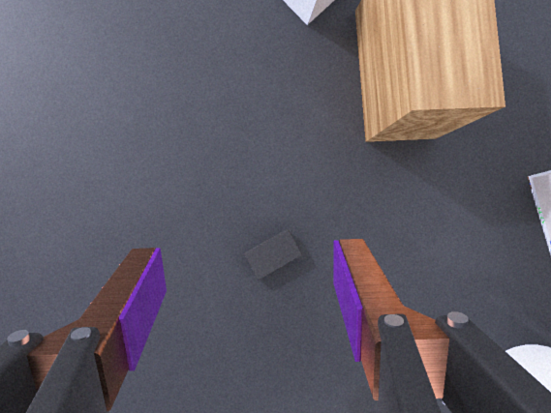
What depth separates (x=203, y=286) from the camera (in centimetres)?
25.8

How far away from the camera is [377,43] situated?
0.243 m

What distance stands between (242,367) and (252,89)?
6.62 inches

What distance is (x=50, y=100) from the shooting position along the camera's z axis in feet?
0.839

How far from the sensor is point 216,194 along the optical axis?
10.32 inches

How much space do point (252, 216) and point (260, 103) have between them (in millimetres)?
71

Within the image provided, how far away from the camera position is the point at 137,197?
0.844 ft

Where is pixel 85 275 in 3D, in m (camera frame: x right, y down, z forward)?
(-0.111, 0.040, 0.252)

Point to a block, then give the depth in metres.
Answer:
[272, 253], 0.253 metres

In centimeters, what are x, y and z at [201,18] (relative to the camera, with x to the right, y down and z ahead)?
(-4.6, -11.7, 26.8)

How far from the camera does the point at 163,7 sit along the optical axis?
0.872ft

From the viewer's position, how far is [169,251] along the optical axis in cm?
25.7

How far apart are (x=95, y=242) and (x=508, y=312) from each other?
258 millimetres

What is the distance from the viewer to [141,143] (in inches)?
10.22

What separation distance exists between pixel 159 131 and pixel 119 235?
0.067 m
